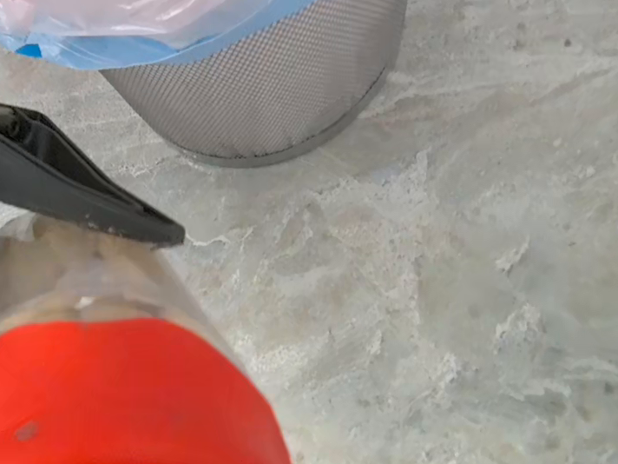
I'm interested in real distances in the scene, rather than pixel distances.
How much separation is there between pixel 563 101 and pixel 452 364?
173 millimetres

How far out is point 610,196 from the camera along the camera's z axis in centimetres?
41.7

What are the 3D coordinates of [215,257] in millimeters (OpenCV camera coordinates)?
(-70, 18, 432)

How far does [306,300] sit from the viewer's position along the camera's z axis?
1.366ft

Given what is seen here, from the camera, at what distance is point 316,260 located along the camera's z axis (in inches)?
16.71

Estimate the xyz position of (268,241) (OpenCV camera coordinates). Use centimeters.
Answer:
(-3.2, 0.6, 43.3)

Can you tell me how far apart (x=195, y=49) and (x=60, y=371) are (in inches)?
8.55

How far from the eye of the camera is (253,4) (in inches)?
10.27

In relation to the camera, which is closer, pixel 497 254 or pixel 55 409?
pixel 55 409

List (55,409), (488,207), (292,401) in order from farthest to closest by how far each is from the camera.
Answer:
1. (488,207)
2. (292,401)
3. (55,409)

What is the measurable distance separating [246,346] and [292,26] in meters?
0.20

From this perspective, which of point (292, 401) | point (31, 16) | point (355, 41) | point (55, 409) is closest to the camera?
point (55, 409)

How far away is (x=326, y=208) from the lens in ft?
1.43

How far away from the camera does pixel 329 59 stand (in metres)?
0.36

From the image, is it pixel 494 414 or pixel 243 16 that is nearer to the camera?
pixel 243 16

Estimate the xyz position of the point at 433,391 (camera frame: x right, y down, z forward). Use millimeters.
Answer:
(69, 90, 392)

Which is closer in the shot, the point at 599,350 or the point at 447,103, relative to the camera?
the point at 599,350

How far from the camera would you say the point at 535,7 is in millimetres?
462

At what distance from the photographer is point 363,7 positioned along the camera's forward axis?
1.155ft

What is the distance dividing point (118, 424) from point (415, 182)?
0.38 m

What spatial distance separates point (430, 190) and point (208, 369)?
0.35 metres

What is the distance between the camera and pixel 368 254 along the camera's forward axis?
0.42 metres

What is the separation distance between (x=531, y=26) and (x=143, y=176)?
0.933 feet
